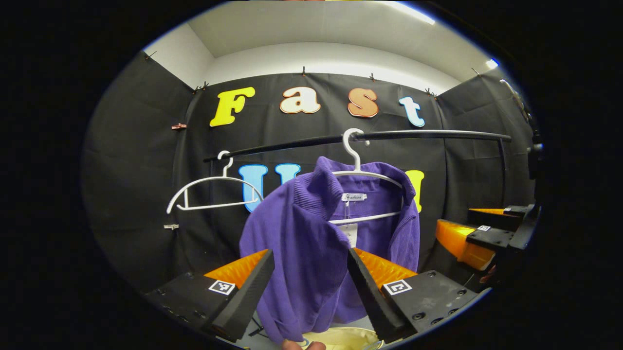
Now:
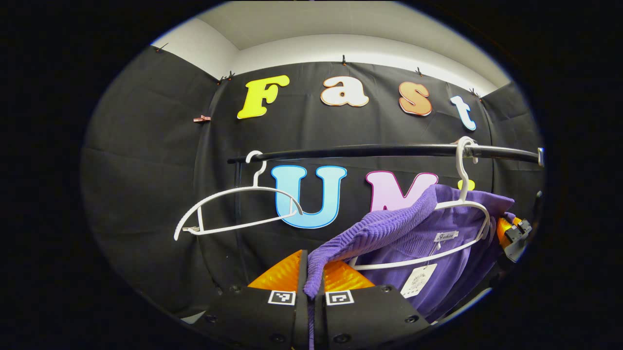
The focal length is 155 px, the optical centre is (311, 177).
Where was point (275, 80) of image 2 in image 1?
[242, 92]
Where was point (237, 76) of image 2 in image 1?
[210, 86]
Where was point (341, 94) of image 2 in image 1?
[297, 103]
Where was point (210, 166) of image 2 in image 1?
[187, 168]
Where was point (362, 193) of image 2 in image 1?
hidden
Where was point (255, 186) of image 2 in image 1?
[224, 177]
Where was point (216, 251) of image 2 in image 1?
[195, 247]
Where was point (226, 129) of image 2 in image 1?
[200, 135]
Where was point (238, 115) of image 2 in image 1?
[211, 123]
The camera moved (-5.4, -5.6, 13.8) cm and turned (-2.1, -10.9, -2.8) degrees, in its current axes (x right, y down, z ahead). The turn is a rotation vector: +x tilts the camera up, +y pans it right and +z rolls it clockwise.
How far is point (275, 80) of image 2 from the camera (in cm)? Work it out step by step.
In image 1: (242, 92)
Lens distortion: too large to triangulate
Depth ≈ 72.6 cm
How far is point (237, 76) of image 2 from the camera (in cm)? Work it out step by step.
In image 1: (210, 86)
Lens distortion: too large to triangulate
Depth ≈ 79.7 cm
